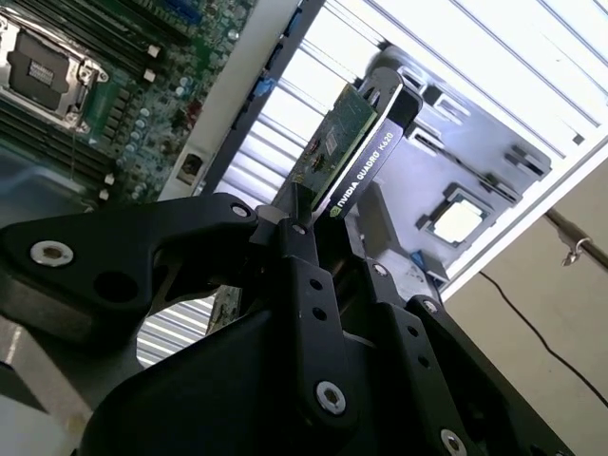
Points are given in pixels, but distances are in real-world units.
[request] Work out how far pixel (605, 207) is from pixel (213, 187). Reply in plain English.
[reply] Around 157.2 centimetres.
[request] what is distance of pixel (600, 194) to the camera
Reply in plain English.
[reply] I'd say 135.3 centimetres.
[request] Which has the larger distance to the camera, pixel (585, 198) or pixel (512, 110)? Reply in plain English.
[reply] Farther: pixel (585, 198)
[request] How much distance separates the camera from pixel (213, 187)? Reply in plain English.
[reply] Maybe 39.0 centimetres.
